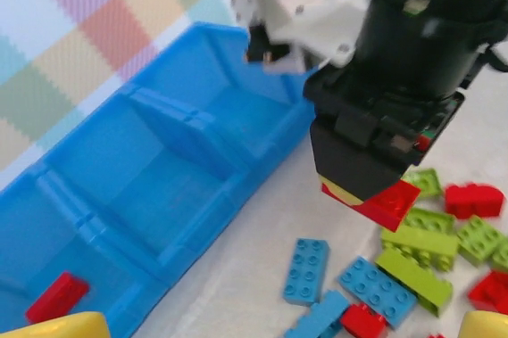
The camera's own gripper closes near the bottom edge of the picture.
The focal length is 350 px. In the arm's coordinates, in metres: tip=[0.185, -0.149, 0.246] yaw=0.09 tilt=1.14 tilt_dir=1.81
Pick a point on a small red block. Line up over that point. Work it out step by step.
Small red block: pixel (503, 292)
Going straight down, the gripper lands: below the image
Offset right in the image ~ 0.109 m
Offset up in the image ~ 0.073 m
Image right, in the arm's axes = (cos(yaw), sin(yaw)) = (cos(0.09), sin(0.09)) = (0.996, 0.090)
Image up, in the arm's axes = (-sin(yaw), cos(yaw)) = (-0.090, 0.996)
Move = offset right * image right + offset up * image up = 0.109 * (0.996, 0.090) + 0.073 * (-0.090, 0.996) = (0.102, 0.083) m
New position = tip + move = (0.185, -0.149) + (0.102, 0.083) = (0.287, -0.066) m
Length of the move = sqrt(0.102**2 + 0.083**2) = 0.132 m
Already lined up (within 0.02 m)? 0.132 >= 0.02, so no
